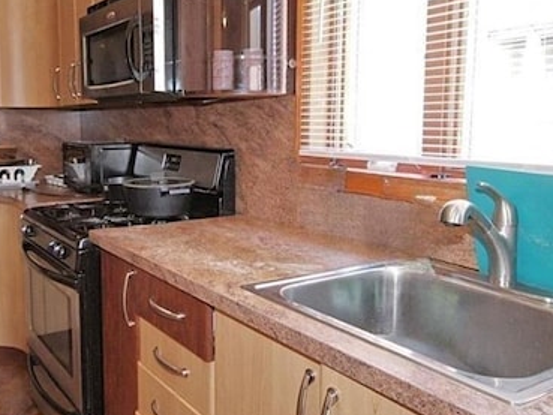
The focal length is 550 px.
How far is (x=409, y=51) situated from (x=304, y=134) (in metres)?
0.43

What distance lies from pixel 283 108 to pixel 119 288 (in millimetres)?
804

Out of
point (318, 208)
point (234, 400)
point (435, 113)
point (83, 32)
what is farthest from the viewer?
point (83, 32)

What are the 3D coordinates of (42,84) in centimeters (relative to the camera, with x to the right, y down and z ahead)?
(-125, -66, 277)

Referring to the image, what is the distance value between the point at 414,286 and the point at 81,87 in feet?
5.73

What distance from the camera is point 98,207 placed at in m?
2.21

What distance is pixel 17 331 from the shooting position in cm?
257

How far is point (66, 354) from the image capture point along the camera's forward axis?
5.90 feet

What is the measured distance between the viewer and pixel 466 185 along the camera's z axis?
1.32m

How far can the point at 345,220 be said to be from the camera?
168cm

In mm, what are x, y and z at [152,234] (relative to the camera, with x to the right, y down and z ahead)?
(-385, 83, 1658)

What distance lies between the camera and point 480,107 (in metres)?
1.35

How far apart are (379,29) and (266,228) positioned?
0.70 m

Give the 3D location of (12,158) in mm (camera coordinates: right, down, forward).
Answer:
(-1557, -290, 3050)

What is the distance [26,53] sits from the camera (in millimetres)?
2723

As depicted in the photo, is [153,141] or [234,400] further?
[153,141]

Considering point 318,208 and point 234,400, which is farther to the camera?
point 318,208

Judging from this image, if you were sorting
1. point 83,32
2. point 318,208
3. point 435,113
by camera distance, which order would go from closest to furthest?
point 435,113, point 318,208, point 83,32

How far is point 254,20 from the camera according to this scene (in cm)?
184

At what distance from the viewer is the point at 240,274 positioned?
127cm

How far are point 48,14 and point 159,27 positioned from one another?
1.30 meters

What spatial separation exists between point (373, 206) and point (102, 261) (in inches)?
32.6

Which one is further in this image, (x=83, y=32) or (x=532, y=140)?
(x=83, y=32)
